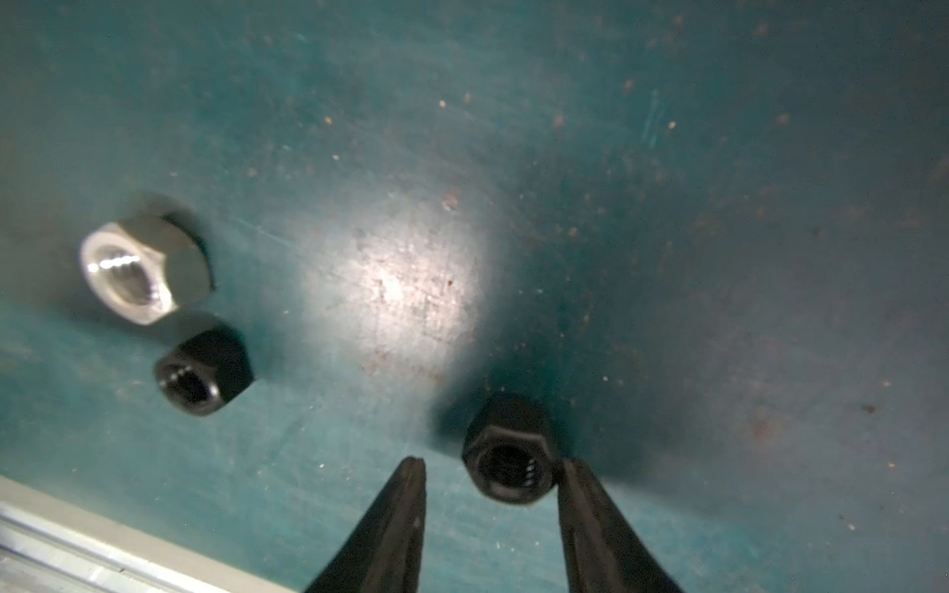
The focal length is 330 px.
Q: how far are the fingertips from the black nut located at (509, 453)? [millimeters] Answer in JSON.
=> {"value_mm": 13}
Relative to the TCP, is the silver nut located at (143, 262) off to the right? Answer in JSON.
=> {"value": false}
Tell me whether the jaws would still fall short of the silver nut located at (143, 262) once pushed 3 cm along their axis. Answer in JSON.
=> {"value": false}
